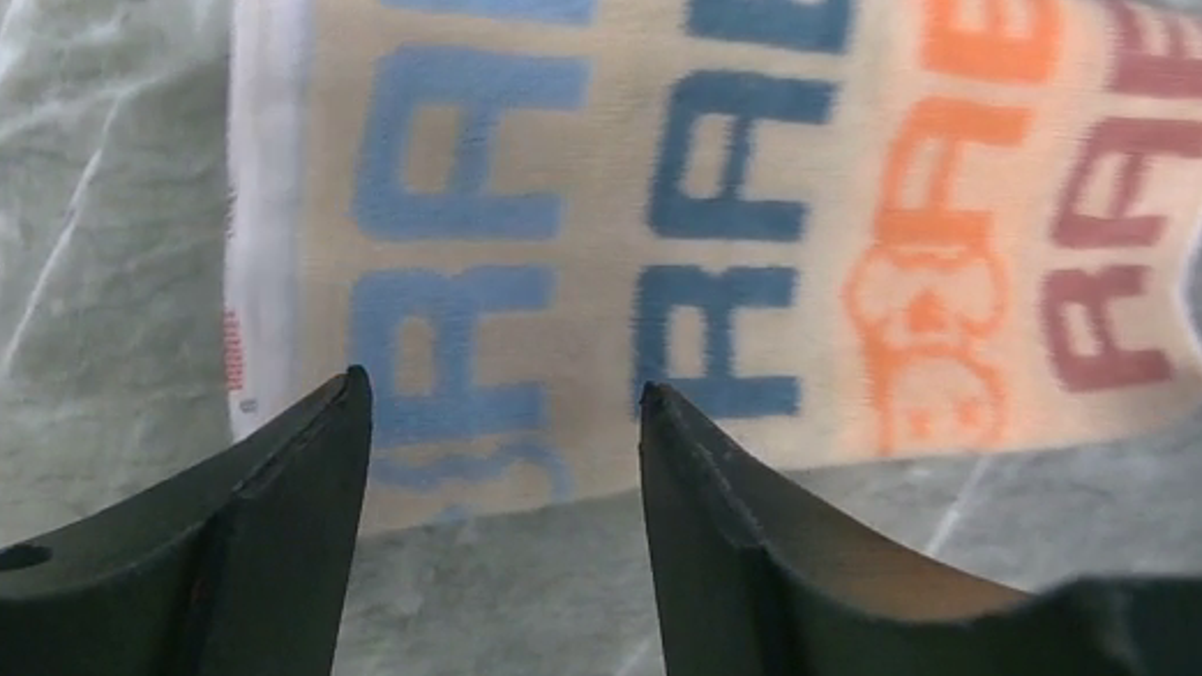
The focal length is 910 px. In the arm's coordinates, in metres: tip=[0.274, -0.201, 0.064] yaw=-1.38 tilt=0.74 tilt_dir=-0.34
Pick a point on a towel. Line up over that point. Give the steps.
Towel: at (575, 146)
Going straight down, the gripper lands at: (444, 345)
Error right in the picture ≈ 0.026 m
Error up in the picture ≈ 0.038 m
Picture right, in the arm's axes = (cos(yaw), sin(yaw)) = (cos(-1.38), sin(-1.38)) = (0.190, -0.982)
Picture up, in the arm's axes = (-sin(yaw), cos(yaw)) = (0.982, 0.190)
Move = error right * picture right + error up * picture up = 0.026 * (0.190, -0.982) + 0.038 * (0.982, 0.190) = (0.042, -0.018) m
New position = tip + move = (0.274, -0.201) + (0.042, -0.018) = (0.316, -0.219) m
Length of the move = sqrt(0.042^2 + (-0.018)^2) = 0.046 m
Lined up before the move (within 0.02 m)? 0.046 >= 0.02, so no
